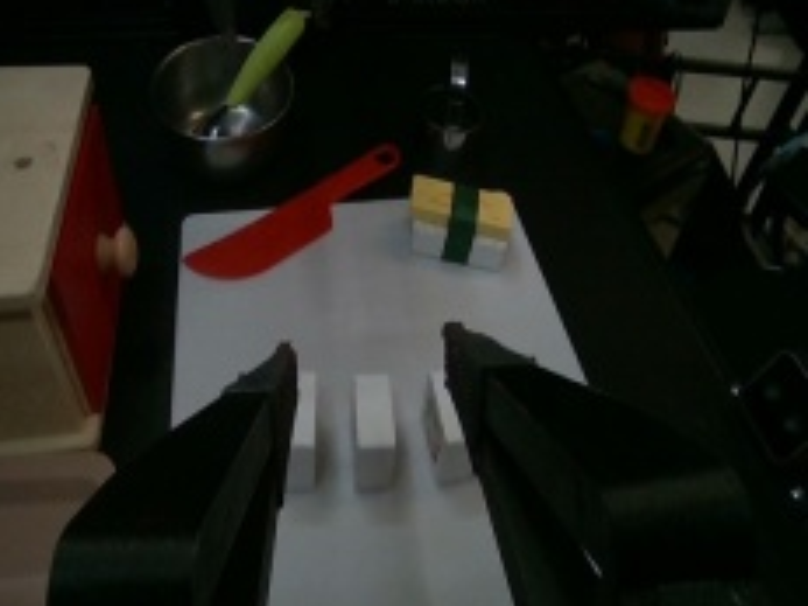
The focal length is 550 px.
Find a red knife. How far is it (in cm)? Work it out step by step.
Location: (306, 218)
Edge pixels: (204, 274), (397, 166)
Apparent size = √((397 - 204)² + (274 - 166)²) = 221 px
True size ≈ 18.2 cm
Distance = focal length × true size / apparent size = 550 × 18.2 / 221 = 45.3 cm
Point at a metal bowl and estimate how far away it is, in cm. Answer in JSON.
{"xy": [187, 89], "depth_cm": 49.1}
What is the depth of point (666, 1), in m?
0.685
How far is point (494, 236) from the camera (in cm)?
41.1
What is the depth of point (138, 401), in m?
0.343
